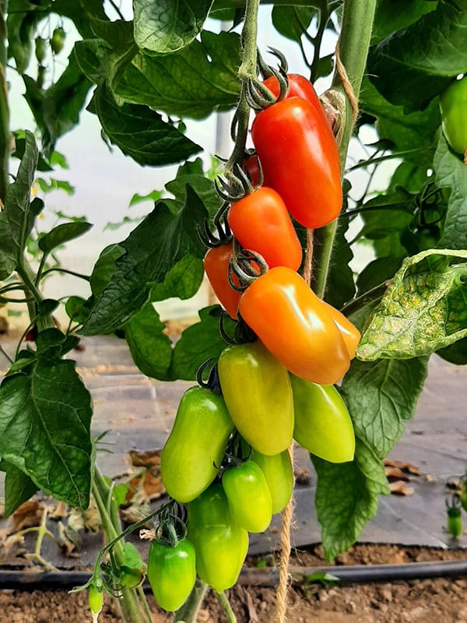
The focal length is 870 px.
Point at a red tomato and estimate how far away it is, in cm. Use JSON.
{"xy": [300, 160], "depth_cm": 42.8}
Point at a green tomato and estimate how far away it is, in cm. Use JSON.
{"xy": [195, 444], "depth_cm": 44.2}
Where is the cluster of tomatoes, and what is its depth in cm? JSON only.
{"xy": [265, 367], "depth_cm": 42.7}
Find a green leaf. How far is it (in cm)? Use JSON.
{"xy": [148, 260], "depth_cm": 57.5}
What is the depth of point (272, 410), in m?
0.43
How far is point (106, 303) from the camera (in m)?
0.55
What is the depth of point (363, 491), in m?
0.73
